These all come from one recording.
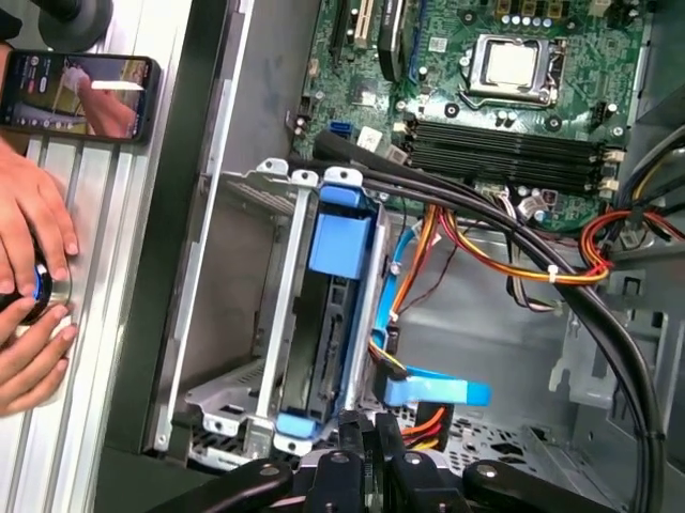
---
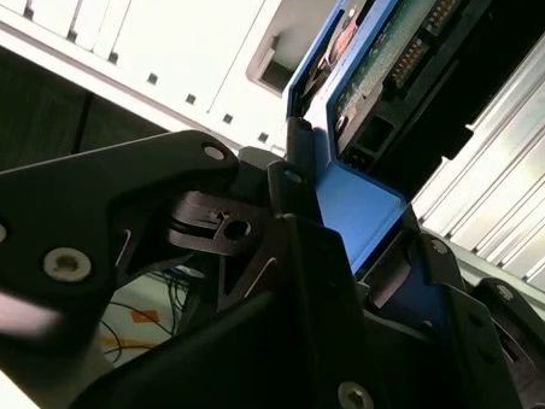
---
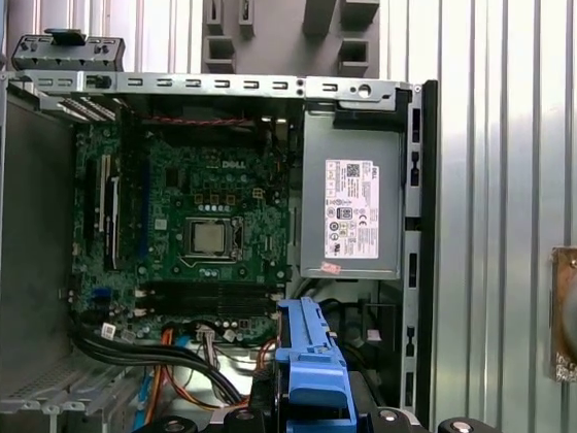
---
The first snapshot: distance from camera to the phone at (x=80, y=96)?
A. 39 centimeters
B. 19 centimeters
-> A. 39 centimeters
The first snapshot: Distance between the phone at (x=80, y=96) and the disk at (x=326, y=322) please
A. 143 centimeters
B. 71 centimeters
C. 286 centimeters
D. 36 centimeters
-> D. 36 centimeters
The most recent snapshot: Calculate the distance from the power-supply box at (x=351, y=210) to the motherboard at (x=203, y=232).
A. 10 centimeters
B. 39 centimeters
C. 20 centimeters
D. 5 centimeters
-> C. 20 centimeters
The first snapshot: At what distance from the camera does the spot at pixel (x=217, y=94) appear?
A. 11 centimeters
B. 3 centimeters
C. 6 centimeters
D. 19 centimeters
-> D. 19 centimeters
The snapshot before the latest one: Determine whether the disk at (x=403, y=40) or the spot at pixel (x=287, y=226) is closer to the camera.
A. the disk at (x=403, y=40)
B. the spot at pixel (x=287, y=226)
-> B. the spot at pixel (x=287, y=226)
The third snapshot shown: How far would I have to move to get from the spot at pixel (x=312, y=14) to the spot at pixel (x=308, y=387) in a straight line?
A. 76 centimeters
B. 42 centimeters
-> B. 42 centimeters
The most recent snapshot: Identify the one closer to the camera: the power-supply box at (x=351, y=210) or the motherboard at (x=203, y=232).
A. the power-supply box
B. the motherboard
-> A. the power-supply box
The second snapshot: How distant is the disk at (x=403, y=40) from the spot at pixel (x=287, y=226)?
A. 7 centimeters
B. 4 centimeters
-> A. 7 centimeters
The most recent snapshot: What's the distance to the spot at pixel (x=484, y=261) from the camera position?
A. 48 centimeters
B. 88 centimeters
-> A. 48 centimeters
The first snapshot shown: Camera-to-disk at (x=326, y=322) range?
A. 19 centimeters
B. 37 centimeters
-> A. 19 centimeters
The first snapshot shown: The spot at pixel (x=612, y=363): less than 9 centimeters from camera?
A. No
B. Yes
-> A. No
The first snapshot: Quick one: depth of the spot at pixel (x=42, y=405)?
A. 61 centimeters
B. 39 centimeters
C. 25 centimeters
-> B. 39 centimeters
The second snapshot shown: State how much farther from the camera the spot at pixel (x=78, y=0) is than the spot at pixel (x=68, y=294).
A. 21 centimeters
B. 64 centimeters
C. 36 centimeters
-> C. 36 centimeters
